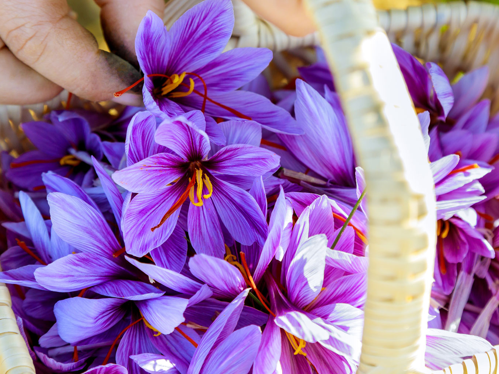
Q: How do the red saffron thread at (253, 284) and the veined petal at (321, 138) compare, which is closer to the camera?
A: red saffron thread
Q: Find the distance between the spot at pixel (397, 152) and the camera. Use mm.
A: 145
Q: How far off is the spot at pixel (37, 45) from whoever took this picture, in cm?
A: 20.4
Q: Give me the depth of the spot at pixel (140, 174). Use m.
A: 0.181
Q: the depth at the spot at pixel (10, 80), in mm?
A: 218
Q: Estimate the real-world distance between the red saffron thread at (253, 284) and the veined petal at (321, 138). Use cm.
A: 5.5
